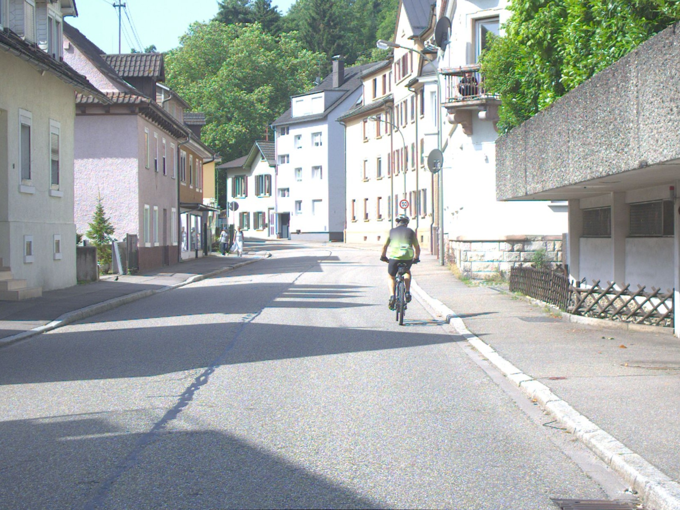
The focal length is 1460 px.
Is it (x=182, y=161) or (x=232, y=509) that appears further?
(x=182, y=161)

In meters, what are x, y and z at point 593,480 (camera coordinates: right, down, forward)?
(1.55, 1.37, 8.91)

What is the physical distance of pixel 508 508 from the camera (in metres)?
8.02

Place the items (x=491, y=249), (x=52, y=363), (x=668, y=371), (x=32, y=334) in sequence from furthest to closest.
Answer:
(x=491, y=249) → (x=32, y=334) → (x=52, y=363) → (x=668, y=371)

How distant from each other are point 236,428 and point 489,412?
7.94ft

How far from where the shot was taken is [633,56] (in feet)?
61.3

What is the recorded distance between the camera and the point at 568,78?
77.5 feet

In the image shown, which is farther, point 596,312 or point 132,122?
point 132,122

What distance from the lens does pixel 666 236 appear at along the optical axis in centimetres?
2392

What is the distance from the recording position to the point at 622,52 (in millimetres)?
18875

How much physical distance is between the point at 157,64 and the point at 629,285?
118 ft

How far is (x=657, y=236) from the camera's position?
24.6 m

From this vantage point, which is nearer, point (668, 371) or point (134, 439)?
point (134, 439)

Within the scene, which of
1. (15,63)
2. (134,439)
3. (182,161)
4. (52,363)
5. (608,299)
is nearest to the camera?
(134,439)

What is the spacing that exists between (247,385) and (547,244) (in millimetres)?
25382

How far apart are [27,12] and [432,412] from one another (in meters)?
22.2

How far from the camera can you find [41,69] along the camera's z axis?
32919 mm

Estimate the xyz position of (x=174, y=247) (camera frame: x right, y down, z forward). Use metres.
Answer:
(-6.22, -0.29, 54.56)

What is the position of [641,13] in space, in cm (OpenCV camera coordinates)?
(335, -267, 1621)

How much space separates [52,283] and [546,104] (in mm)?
13345

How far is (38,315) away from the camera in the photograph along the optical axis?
26.4 meters

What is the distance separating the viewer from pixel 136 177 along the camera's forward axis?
48647 mm

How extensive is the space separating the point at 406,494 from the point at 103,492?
175 cm
